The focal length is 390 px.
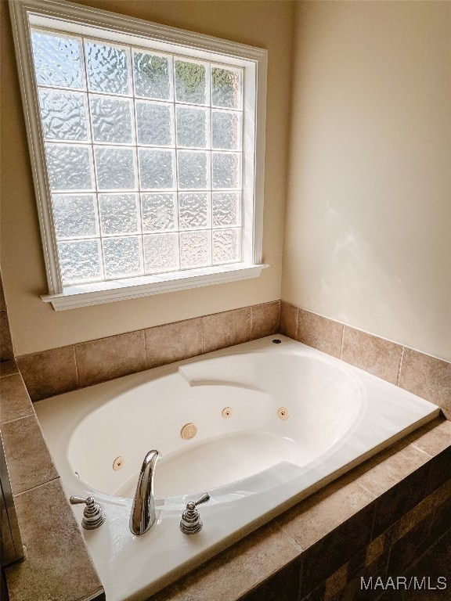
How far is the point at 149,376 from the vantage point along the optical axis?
2.01m

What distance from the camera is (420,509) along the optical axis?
58.4 inches

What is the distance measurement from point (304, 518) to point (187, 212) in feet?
5.17

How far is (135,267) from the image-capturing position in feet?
6.69

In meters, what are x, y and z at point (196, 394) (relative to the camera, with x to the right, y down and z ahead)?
(-0.16, 0.52, 2.11)

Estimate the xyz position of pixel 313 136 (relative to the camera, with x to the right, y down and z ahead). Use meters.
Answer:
(0.48, -0.90, 2.12)

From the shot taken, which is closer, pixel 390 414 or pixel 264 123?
pixel 390 414

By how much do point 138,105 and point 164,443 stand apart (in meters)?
1.72

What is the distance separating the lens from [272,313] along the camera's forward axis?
8.30 ft

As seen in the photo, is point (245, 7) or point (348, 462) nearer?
point (348, 462)

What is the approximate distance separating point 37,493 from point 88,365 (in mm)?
889

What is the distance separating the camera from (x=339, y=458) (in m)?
1.37

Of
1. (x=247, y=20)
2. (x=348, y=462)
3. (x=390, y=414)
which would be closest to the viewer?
(x=348, y=462)

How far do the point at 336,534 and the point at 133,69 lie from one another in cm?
204

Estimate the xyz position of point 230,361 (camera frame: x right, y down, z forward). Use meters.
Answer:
(0.03, 0.36, 2.24)

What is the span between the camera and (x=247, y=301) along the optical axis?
2396 millimetres

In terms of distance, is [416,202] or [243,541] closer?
[243,541]

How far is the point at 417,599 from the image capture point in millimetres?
1531

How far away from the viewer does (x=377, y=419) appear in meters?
1.62

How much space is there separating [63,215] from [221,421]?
4.52ft

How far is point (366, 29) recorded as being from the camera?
175cm

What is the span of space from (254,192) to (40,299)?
1.28 meters

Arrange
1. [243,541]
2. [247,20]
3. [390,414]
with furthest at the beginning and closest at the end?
[247,20], [390,414], [243,541]
